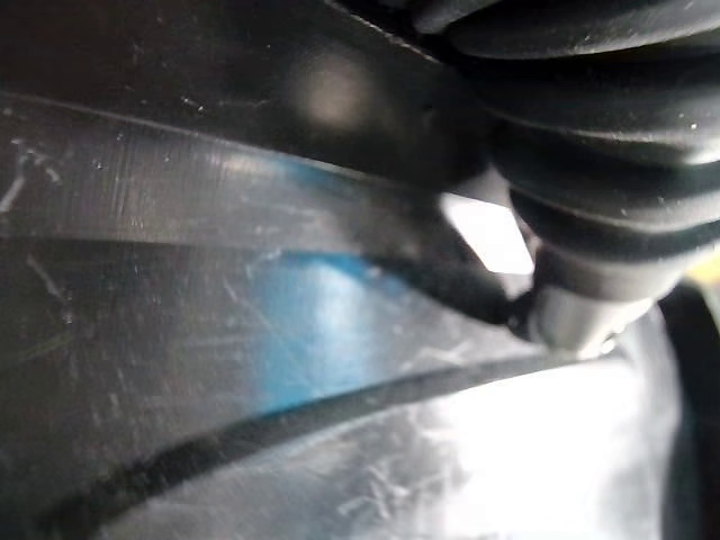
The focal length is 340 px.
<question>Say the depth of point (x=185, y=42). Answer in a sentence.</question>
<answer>Measured from the camera, point (x=185, y=42) is 6.6 cm away.</answer>
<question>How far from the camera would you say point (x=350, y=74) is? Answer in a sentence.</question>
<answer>In this image, the depth of point (x=350, y=74) is roughly 7.1 cm.</answer>
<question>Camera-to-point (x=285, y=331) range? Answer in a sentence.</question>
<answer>Along the camera's viewing axis, point (x=285, y=331) is 8.3 cm out.</answer>
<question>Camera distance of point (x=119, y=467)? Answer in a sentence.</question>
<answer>The distance between the camera and point (x=119, y=467) comes out to 6.4 cm.</answer>
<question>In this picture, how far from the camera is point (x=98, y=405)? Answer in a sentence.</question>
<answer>In camera coordinates, point (x=98, y=405) has a depth of 6.5 cm.</answer>
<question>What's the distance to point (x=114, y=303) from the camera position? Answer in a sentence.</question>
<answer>Point (x=114, y=303) appears at a camera distance of 6.9 cm.</answer>
